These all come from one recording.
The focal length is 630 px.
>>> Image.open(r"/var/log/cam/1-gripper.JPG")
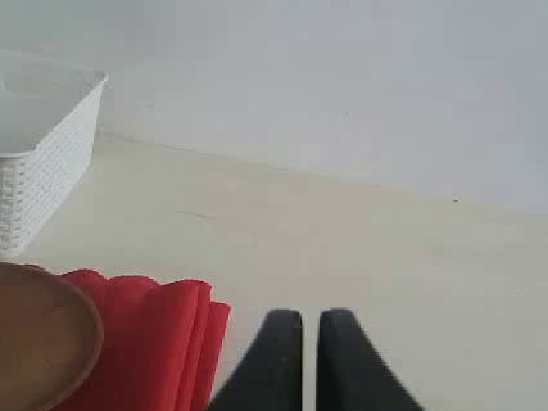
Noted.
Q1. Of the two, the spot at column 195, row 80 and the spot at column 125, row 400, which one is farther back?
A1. the spot at column 195, row 80

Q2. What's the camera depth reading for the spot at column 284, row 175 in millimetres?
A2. 690 mm

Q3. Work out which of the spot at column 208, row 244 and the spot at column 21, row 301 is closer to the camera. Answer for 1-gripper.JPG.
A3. the spot at column 21, row 301

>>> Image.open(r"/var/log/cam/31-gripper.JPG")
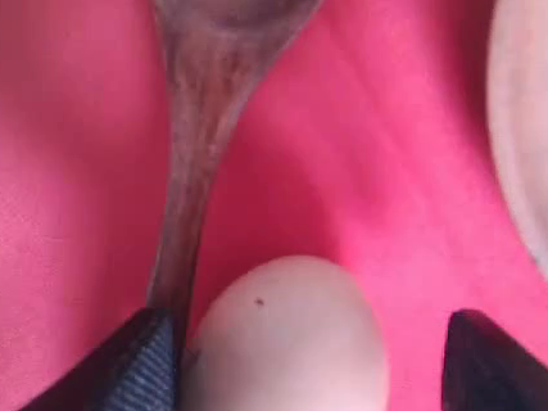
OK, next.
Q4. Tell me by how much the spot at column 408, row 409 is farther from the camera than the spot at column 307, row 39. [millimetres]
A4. 26 mm

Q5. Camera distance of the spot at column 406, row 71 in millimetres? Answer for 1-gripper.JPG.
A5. 640 mm

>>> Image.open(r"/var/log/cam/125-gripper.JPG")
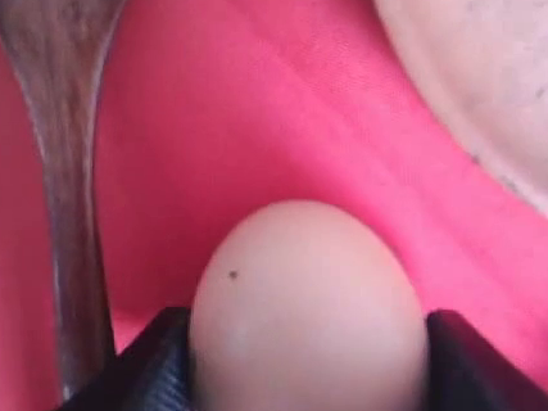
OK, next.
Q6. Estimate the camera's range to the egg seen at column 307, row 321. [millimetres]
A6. 97 mm

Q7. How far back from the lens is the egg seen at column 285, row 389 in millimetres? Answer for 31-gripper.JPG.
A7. 110 mm

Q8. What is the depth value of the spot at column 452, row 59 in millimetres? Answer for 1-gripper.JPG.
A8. 630 mm

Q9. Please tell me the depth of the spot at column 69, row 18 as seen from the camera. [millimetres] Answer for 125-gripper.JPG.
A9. 103 mm

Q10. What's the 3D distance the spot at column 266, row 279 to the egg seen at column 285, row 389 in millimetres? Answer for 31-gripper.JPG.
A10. 21 mm

